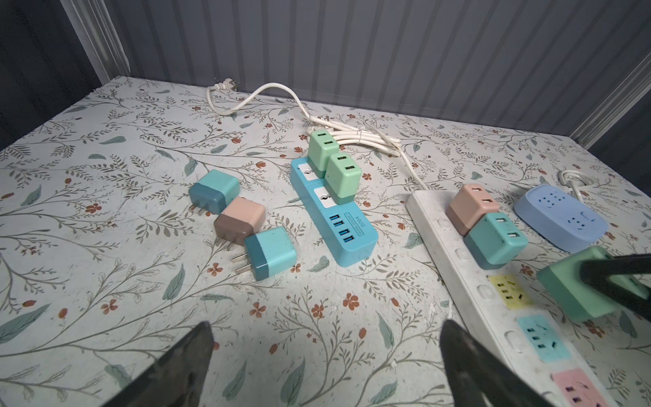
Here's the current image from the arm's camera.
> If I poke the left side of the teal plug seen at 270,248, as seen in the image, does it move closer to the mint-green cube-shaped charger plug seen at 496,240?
yes
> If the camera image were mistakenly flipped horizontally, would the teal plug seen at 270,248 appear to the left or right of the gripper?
right
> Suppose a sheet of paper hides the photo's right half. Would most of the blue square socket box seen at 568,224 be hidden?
yes
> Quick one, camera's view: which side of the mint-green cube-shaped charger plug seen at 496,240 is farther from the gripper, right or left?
right
